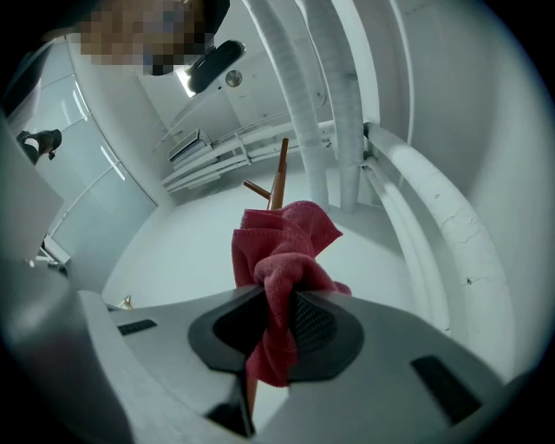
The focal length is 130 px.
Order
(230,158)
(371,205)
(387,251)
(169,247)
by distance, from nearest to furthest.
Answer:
(387,251), (371,205), (169,247), (230,158)

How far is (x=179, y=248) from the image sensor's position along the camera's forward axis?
1.162 metres

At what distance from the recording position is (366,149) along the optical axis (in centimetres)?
55.8

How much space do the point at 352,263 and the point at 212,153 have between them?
5.953 feet

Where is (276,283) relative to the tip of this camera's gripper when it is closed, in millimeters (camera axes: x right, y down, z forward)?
(6, -6, -17)

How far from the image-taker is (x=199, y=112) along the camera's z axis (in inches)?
58.46

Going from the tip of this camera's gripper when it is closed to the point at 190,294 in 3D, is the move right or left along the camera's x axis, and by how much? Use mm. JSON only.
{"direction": "left", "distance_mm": 606}

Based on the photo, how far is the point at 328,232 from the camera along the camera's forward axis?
120 millimetres

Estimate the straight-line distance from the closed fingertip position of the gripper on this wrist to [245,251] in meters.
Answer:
0.032

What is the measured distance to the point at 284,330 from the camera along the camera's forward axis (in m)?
0.084

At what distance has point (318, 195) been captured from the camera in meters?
0.824

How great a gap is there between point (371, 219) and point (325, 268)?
45.6 centimetres

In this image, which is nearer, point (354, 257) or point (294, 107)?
point (294, 107)

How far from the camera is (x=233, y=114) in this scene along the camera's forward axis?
1.520m

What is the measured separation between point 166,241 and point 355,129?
2061 mm

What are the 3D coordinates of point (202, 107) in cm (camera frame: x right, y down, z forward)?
(-111.2, -166.0, 143.7)

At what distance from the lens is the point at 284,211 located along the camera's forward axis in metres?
0.116

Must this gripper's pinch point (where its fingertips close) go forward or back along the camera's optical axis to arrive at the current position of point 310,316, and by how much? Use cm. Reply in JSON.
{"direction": "back", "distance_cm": 4.0}

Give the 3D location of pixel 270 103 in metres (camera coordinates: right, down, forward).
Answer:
(-0.092, -1.530, 1.397)

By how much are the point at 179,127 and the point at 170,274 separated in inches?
91.14

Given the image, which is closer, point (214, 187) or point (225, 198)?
point (225, 198)

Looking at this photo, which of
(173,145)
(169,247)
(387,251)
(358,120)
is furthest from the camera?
(173,145)

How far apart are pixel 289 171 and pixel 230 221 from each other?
921 mm

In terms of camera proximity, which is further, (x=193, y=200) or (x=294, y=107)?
(x=193, y=200)

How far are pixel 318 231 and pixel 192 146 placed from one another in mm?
2106

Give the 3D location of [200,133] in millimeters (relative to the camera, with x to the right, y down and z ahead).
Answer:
(-1059, -1195, 1470)

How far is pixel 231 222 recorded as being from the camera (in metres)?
1.185
